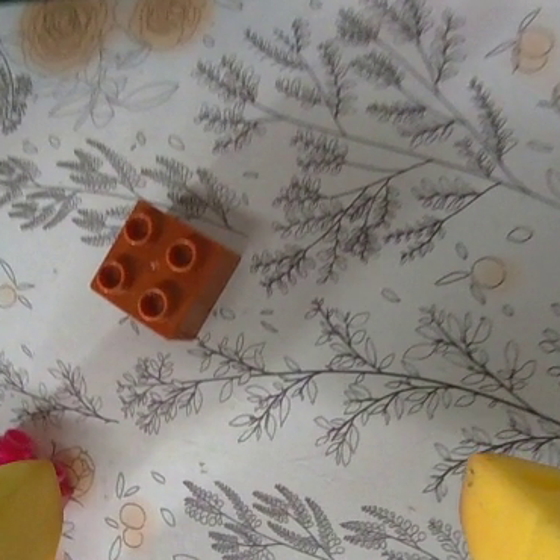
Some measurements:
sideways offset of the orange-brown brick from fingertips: Left 1.0 inches
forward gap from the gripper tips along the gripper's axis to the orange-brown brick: 3.4 inches
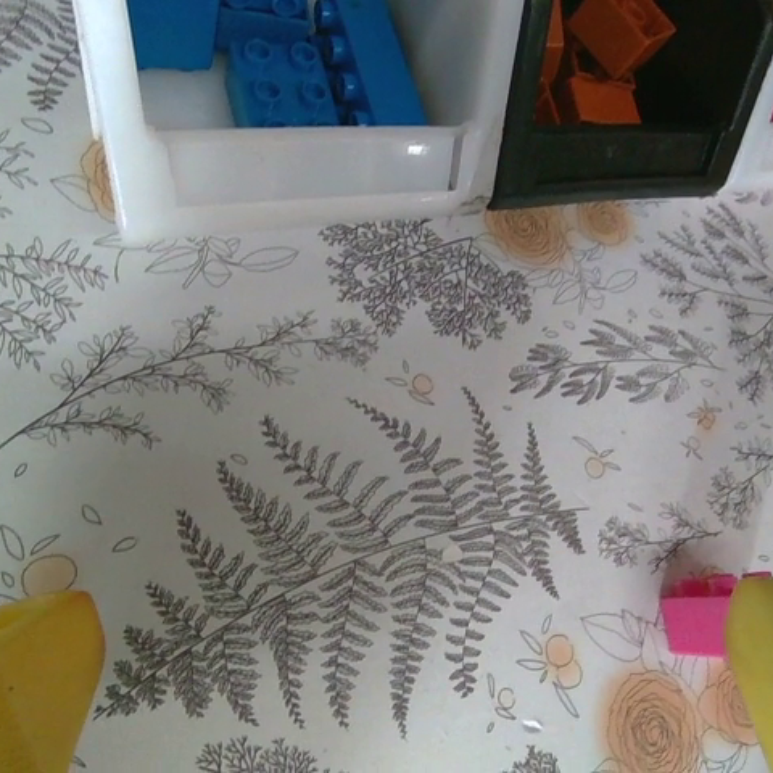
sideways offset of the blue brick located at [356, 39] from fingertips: Left 0.7 inches
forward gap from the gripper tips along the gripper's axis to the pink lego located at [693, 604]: 3.5 inches
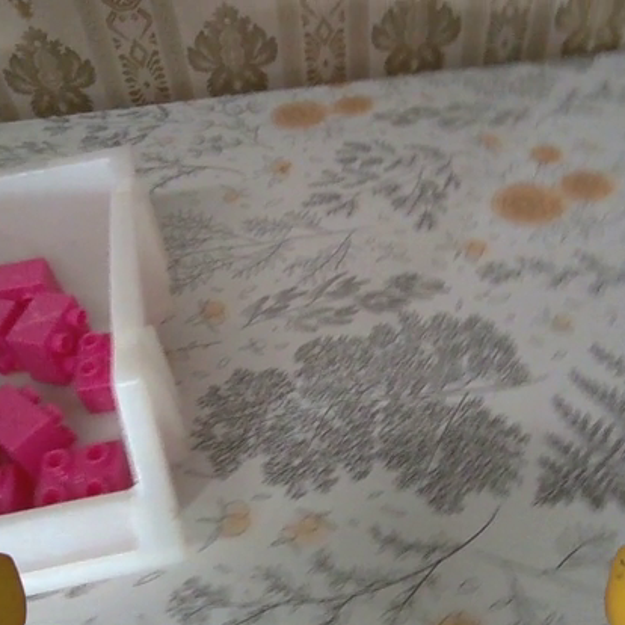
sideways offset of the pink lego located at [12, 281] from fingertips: Left 5.6 inches
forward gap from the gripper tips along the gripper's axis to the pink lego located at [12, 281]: 8.0 inches
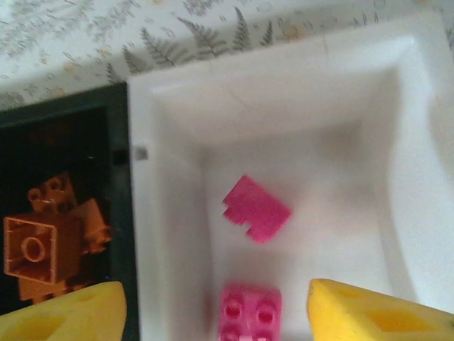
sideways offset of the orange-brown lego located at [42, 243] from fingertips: Left 3.5 inches
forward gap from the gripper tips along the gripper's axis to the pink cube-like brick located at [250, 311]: 1.4 inches
